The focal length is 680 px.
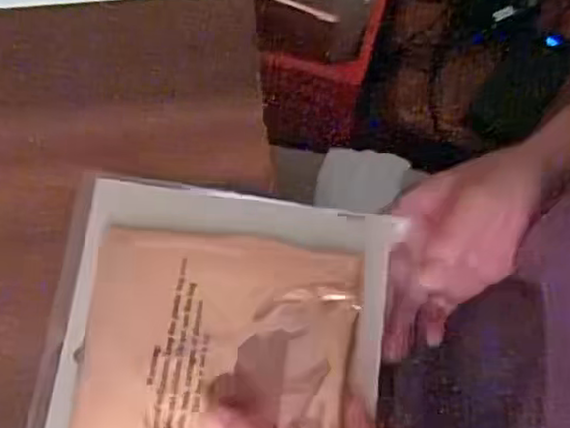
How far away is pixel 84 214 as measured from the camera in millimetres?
362

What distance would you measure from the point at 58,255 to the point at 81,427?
0.092 m

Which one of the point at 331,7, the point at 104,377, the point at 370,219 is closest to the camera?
the point at 104,377

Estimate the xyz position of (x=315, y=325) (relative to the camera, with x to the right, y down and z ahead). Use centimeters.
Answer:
(1.5, 5.8, 34.9)

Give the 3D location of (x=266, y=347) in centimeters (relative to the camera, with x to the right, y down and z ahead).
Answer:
(-1.0, 6.8, 34.2)

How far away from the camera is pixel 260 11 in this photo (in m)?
0.744

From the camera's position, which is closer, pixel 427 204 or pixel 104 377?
pixel 104 377

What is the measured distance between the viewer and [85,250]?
357mm

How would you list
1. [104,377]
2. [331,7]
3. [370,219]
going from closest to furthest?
[104,377], [370,219], [331,7]

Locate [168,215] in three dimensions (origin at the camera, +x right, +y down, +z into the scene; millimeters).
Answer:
(-64, 1, 365)

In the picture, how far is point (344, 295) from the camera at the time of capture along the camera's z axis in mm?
356

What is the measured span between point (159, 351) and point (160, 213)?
76mm

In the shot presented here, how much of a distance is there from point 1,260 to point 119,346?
0.082m

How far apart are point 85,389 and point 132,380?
0.025m

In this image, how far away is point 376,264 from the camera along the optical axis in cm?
36.4

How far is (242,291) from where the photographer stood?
35.1 centimetres

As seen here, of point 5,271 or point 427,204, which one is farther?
point 427,204

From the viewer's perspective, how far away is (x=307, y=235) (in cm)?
37.0

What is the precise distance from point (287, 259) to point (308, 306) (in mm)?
28

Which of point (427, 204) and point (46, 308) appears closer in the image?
point (46, 308)

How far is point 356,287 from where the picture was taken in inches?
14.13

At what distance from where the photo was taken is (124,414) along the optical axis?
1.073 ft

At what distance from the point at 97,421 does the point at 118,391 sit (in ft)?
0.058
